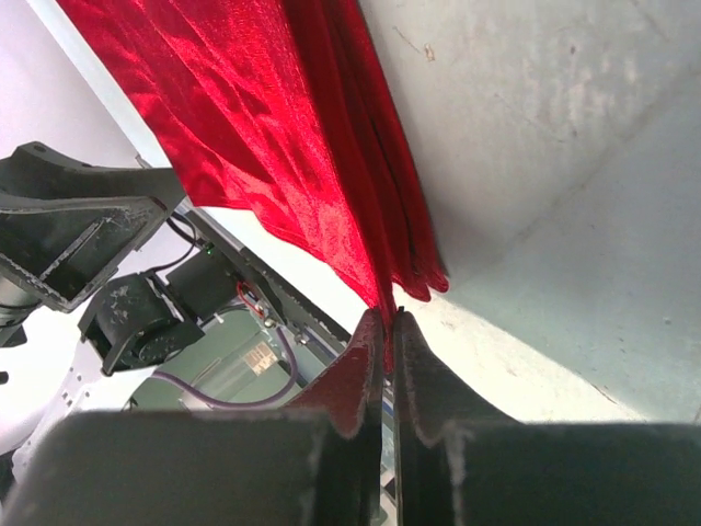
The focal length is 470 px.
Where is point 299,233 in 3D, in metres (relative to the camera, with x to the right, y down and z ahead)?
(-0.023, -0.013, 0.219)

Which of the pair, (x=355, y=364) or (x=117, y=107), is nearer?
(x=355, y=364)

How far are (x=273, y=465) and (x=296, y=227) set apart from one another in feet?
0.618

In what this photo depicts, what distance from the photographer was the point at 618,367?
0.096 metres

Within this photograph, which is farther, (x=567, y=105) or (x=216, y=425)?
(x=567, y=105)

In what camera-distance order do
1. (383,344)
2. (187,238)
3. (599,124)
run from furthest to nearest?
(187,238) → (383,344) → (599,124)

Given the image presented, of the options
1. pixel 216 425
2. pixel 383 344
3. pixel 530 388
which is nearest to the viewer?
pixel 216 425

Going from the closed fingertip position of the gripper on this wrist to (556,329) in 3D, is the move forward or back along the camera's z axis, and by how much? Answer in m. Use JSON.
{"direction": "back", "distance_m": 0.044}

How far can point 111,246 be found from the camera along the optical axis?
29.9 cm

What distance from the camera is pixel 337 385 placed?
8.6 centimetres

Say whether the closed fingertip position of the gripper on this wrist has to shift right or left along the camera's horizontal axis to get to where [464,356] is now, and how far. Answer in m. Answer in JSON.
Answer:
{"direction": "right", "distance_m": 0.028}

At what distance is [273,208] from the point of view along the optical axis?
22.8 centimetres

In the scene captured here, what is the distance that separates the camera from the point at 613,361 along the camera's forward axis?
9.5 centimetres

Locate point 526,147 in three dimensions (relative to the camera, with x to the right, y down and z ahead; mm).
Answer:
(30, -20, 78)

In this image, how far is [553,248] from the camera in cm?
8.8

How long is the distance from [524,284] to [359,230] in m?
0.046

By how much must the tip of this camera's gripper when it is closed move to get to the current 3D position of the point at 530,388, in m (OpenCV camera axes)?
(0.042, 0.021, -0.011)

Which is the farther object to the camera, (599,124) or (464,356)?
(464,356)

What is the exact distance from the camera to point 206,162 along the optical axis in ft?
0.930

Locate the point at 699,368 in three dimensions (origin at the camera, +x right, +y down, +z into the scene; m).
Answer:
(0.061, 0.018, 0.076)

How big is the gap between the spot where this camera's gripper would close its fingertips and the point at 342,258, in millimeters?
33

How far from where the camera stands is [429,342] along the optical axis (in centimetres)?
18.6

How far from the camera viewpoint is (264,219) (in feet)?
0.796

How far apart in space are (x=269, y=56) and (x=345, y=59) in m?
0.029

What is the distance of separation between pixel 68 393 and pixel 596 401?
524 mm
